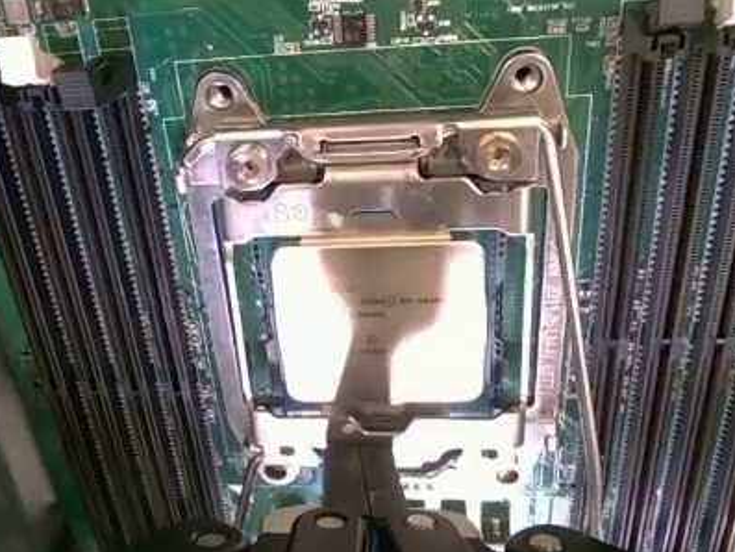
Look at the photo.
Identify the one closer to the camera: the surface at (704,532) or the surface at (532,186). The surface at (532,186).
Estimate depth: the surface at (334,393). Approximately 6.3 in.
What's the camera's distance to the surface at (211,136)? Approximately 5.4 in.
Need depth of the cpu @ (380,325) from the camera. Approximately 5.9 in.
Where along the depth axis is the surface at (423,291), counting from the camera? Approximately 5.8 in.
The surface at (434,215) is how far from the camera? Approximately 5.5 in.
